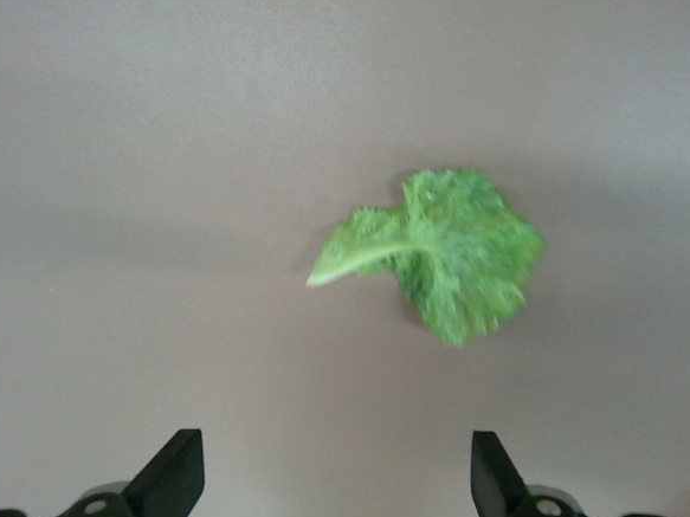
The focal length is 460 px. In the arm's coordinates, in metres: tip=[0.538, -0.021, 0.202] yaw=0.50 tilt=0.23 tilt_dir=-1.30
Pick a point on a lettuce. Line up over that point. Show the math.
Lettuce: pixel (445, 254)
Going straight down, the gripper lands at: (367, 279)
Gap right in the picture ≈ 0.061 m
Gap up in the picture ≈ 0.024 m
Picture right, in the arm's axes = (cos(yaw), sin(yaw)) = (cos(0.50), sin(0.50)) = (0.878, 0.479)
Picture up, in the arm's axes = (-sin(yaw), cos(yaw)) = (-0.479, 0.878)
Move = gap right * picture right + gap up * picture up = 0.061 * (0.878, 0.479) + 0.024 * (-0.479, 0.878) = (0.042, 0.050) m
Goal = tip + move = (0.538, -0.021) + (0.042, 0.050) = (0.580, 0.029) m
Length of the move = sqrt(0.042^2 + 0.050^2) = 0.065 m
Lined up before moving (within 0.02 m)? 0.065 >= 0.02, so no
